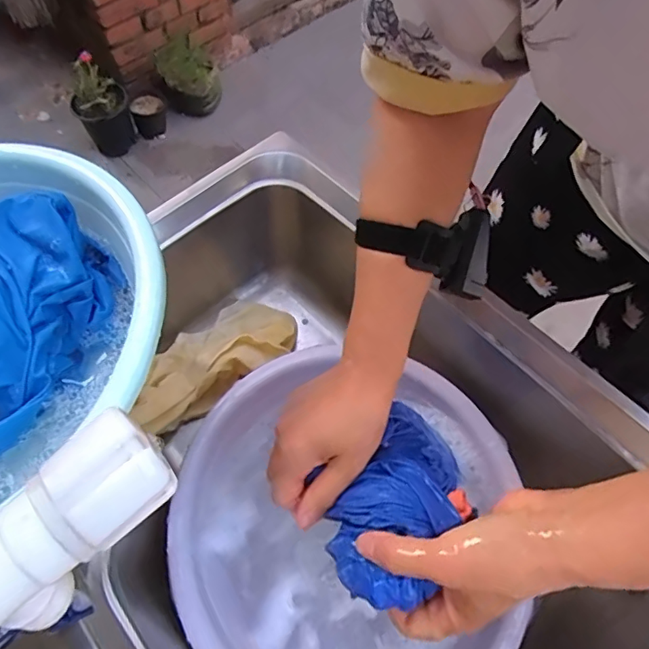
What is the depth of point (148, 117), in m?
1.542
